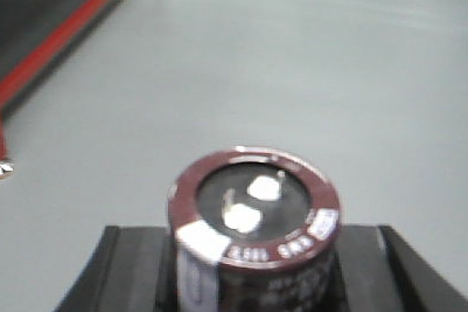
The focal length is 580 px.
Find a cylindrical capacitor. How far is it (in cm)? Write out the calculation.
Position in the image: (253, 212)
Edges: (176, 275), (327, 275)
Apparent size = 327 - 176 = 151 px
Actual size ~ 2.9 cm
Distance from the camera = focal length * actual size / apparent size = 580 * 2.9 / 151 = 11.1 cm
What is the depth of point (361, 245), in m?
0.120
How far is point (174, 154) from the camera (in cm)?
174.3
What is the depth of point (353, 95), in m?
2.050
